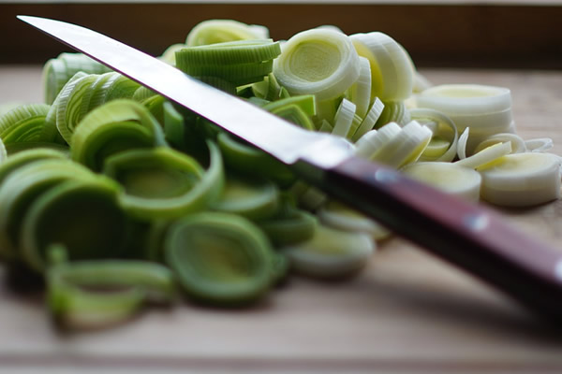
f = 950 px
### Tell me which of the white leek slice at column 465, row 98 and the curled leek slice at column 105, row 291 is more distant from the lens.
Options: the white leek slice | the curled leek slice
the white leek slice

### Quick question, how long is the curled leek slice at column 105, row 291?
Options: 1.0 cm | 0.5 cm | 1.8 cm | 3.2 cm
3.2 cm

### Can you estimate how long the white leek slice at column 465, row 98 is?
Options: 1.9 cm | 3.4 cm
3.4 cm

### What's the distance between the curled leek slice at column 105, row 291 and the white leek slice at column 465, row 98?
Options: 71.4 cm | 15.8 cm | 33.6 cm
15.8 cm

